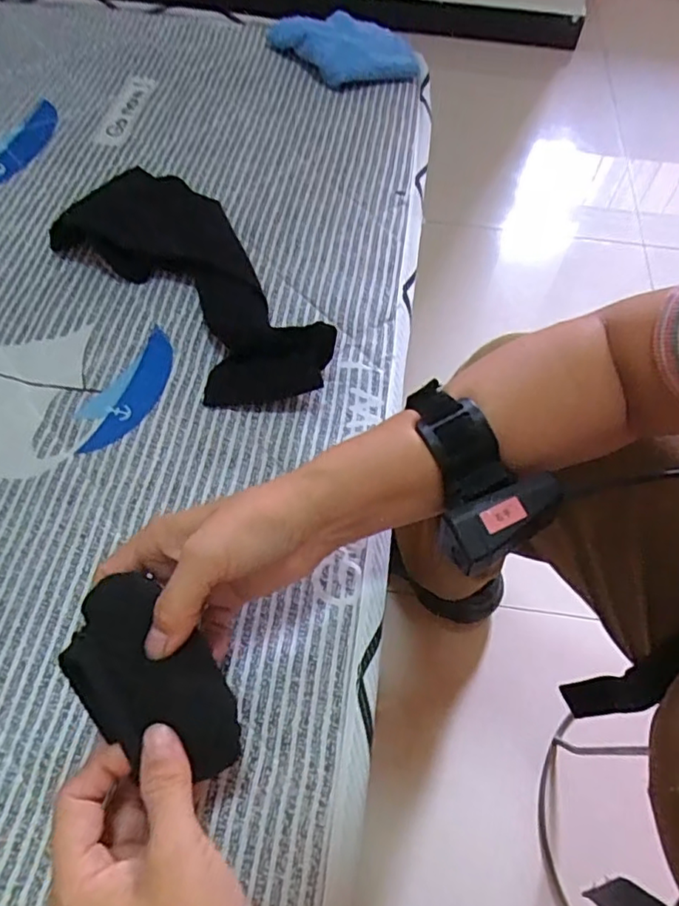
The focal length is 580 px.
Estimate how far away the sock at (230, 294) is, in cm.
46.7
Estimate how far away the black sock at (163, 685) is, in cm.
27.2
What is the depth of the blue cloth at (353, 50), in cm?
67.3
